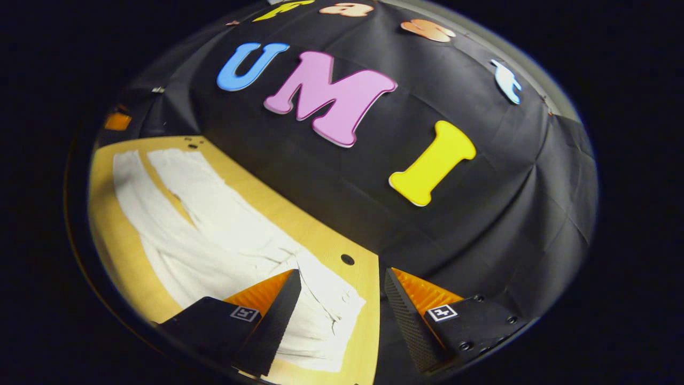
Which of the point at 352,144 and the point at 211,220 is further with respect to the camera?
the point at 352,144

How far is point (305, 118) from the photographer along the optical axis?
1.555ft

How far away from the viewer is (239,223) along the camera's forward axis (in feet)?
1.264

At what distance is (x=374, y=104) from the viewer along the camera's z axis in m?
0.421

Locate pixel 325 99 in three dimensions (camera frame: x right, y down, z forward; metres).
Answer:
(-0.053, -0.329, 0.433)

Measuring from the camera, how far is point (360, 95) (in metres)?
0.412

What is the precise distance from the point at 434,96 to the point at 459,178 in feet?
1.006

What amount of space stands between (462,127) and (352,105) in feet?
1.139

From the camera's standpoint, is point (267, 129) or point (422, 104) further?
point (267, 129)

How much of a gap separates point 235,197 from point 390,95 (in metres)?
0.585

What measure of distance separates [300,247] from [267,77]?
2.170ft

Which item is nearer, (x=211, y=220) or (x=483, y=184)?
(x=211, y=220)

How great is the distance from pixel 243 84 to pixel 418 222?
2.895 ft

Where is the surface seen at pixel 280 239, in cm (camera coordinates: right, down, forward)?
(-16.8, 13.0, 42.8)

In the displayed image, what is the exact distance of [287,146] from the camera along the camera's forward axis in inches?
20.90

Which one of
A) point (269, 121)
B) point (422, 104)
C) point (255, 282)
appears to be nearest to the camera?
point (255, 282)

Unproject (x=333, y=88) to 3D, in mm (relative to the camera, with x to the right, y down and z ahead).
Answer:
(-29, -366, 413)

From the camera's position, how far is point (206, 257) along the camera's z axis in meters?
0.221

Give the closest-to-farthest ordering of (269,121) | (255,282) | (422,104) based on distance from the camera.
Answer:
(255,282), (422,104), (269,121)

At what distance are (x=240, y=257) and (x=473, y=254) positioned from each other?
70.7cm

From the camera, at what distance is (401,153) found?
0.473 m

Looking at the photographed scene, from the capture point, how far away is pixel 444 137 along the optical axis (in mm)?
421

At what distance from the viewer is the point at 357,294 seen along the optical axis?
385 millimetres
